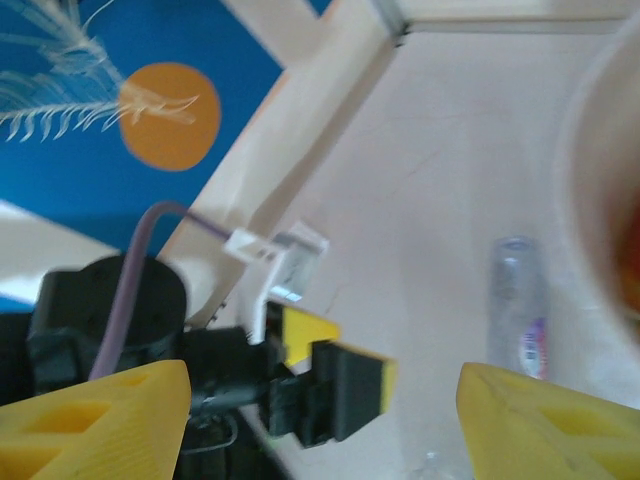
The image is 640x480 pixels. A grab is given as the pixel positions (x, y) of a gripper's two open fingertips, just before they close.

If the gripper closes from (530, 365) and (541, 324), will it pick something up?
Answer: No

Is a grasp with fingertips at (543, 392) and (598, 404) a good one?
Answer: No

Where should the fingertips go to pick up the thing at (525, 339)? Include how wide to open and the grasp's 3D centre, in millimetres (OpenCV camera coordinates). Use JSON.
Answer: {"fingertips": [[513, 345], [559, 350]], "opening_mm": 40, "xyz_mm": [214, 106, 383]}

